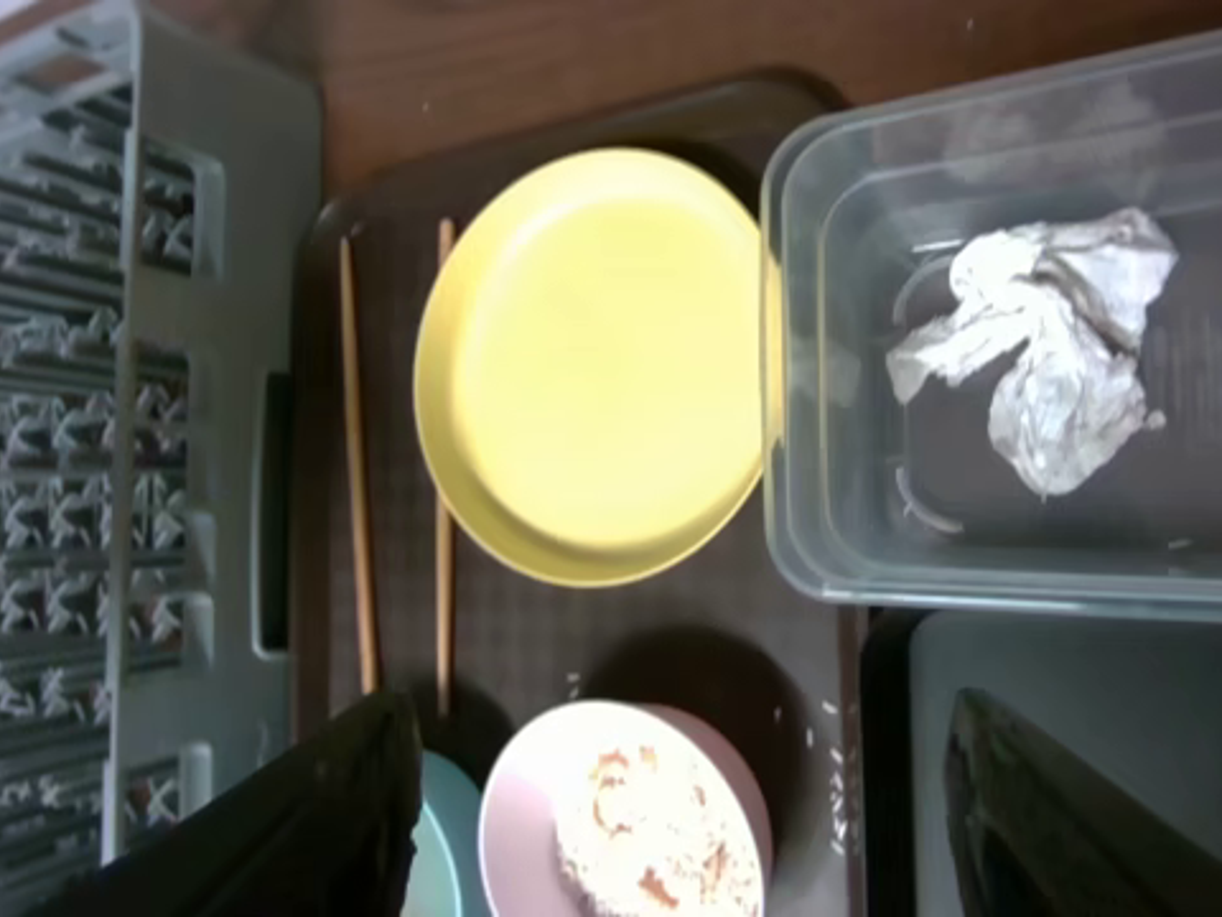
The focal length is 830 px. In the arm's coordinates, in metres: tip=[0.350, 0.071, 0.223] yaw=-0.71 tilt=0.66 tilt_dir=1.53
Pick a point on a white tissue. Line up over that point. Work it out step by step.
White tissue: pixel (1055, 284)
Spot straight below the gripper: (947, 597)
Offset right in the picture ≈ 0.038 m
Offset up in the picture ≈ 0.104 m
Picture right, in the arm's axes = (cos(yaw), sin(yaw)) = (cos(-0.71), sin(-0.71)) = (0.758, -0.652)
Picture up, in the arm's axes = (-sin(yaw), cos(yaw)) = (0.652, 0.758)
Move = offset right × picture right + offset up × picture up = 0.038 × (0.758, -0.652) + 0.104 × (0.652, 0.758) = (0.097, 0.054) m
Target = tip + move = (0.350, 0.071) + (0.097, 0.054) = (0.447, 0.125) m
Distance to move = √(0.097² + 0.054²) = 0.111 m
Lined up to begin with (within 0.02 m)? 0.111 ≥ 0.02, so no
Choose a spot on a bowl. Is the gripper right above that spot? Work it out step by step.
Bowl: pixel (553, 752)
Spot straight below the gripper: (947, 597)
Offset right in the picture ≈ -0.153 m
Offset up in the picture ≈ -0.068 m
Picture right, in the arm's axes = (cos(yaw), sin(yaw)) = (cos(-0.71), sin(-0.71)) = (0.758, -0.652)
Picture up, in the arm's axes = (-sin(yaw), cos(yaw)) = (0.652, 0.758)
Move = offset right × picture right + offset up × picture up = -0.153 × (0.758, -0.652) + (-0.068) × (0.652, 0.758) = (-0.160, 0.048) m
Target = tip + move = (0.350, 0.071) + (-0.160, 0.048) = (0.190, 0.119) m
Distance to move = √((-0.160)² + 0.048²) = 0.167 m
Lined up (within 0.02 m)? 0.167 ≥ 0.02, so no
